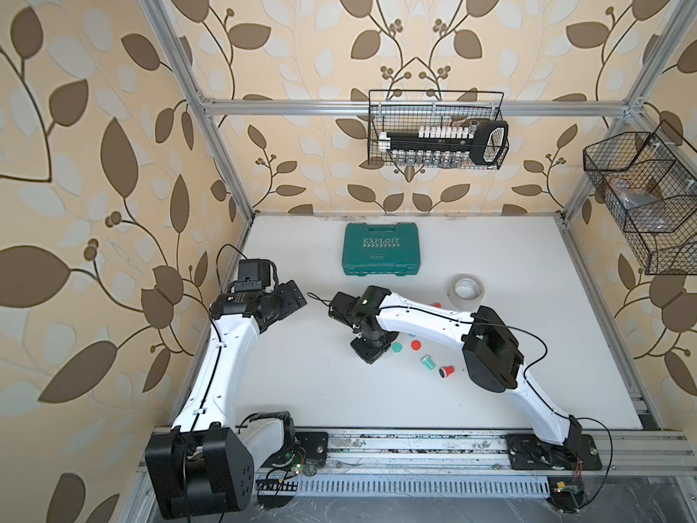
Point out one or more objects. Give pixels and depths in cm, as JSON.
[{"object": "plastic bag in basket", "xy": [647, 212], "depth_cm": 71.5}, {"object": "green plastic tool case", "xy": [395, 249], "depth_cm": 107.4}, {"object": "black white tool in basket", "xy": [483, 141], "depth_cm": 85.3}]
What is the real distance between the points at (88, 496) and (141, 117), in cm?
75.8
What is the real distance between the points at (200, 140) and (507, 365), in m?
0.994
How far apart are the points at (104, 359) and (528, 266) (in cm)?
112.0
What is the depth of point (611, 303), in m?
1.044
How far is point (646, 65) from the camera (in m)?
0.851
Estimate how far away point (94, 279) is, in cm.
62.6
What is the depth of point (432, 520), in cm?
68.3
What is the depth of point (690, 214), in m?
0.716
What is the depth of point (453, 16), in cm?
77.9
